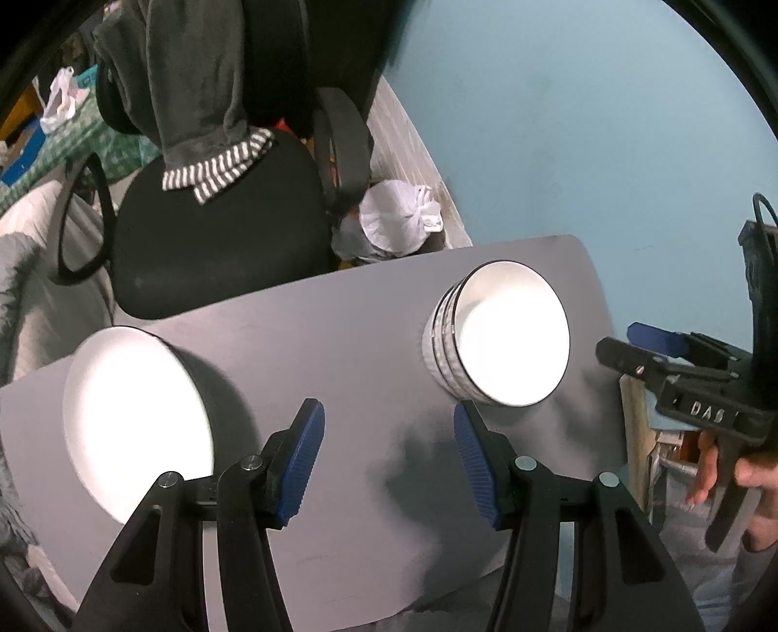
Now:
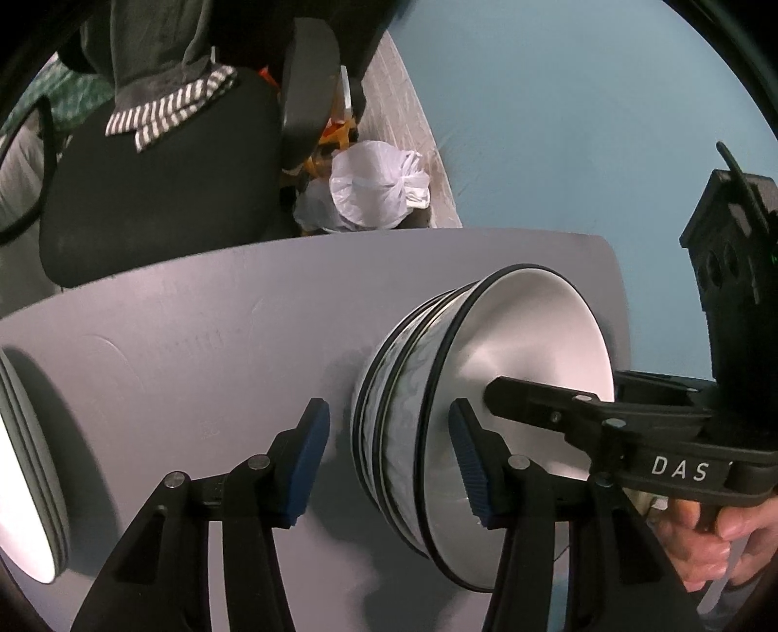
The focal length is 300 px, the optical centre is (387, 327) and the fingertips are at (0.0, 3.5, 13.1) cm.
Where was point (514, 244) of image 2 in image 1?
[504, 250]
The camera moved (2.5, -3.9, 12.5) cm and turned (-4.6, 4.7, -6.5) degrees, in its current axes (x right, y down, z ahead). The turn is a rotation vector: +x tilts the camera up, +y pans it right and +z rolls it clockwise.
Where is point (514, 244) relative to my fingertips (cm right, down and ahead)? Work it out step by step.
Match in image 1: (504, 250)
Lens distortion: too large to triangulate
Depth ≈ 19.8 cm
Right of the camera ≈ 9.2 cm
Down from the camera ≈ -6.1 cm
From the fingertips = (right, down, depth) - fingertips = (9.2, -6.1, 19.8) - (0.0, 3.5, 13.1) = (9.2, -9.6, 6.7) cm
Between the fingers? no
